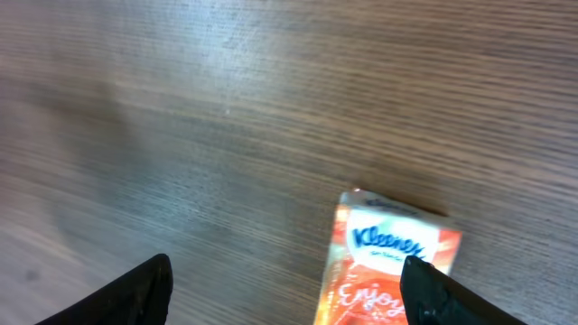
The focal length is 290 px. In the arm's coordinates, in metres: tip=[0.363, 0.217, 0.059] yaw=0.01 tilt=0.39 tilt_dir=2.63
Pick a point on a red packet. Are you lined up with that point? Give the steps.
Red packet: at (384, 230)
Where the gripper would land: (327, 200)
Offset right in the picture ≈ 0.029 m
Offset up in the picture ≈ -0.001 m
Picture right, in the arm's axes = (cos(yaw), sin(yaw)) = (cos(0.01), sin(0.01)) = (1.000, 0.010)
Picture up, in the arm's axes = (-sin(yaw), cos(yaw)) = (-0.010, 1.000)
Move = offset right × picture right + offset up × picture up = 0.029 × (1.000, 0.010) + (-0.001) × (-0.010, 1.000) = (0.029, -0.001) m
Goal = tip + move = (0.363, 0.217) + (0.029, -0.001) = (0.392, 0.216) m
Length of the move = √(0.029² + (-0.001)²) = 0.029 m
Lined up (within 0.02 m)? 0.029 ≥ 0.02, so no
